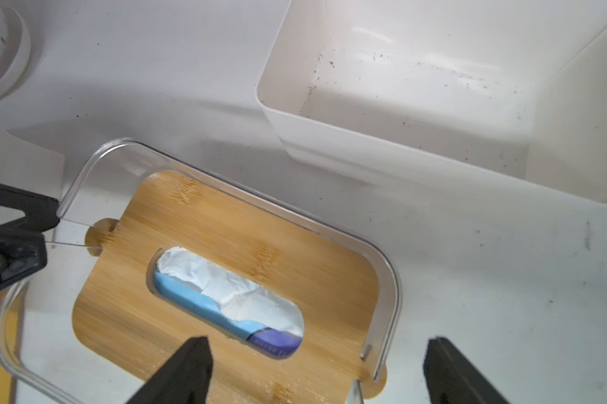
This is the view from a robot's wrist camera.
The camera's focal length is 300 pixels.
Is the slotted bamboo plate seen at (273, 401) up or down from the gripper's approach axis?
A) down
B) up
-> A
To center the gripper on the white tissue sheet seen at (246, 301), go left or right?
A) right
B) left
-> B
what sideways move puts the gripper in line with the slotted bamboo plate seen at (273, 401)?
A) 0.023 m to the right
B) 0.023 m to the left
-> B
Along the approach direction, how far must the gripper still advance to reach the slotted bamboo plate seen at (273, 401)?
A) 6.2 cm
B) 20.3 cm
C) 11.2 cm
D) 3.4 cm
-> D
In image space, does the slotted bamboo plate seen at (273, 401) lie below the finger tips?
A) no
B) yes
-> B
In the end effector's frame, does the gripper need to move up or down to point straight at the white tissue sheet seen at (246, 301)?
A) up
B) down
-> B
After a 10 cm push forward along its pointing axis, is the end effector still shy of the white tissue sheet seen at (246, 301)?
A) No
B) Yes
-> A
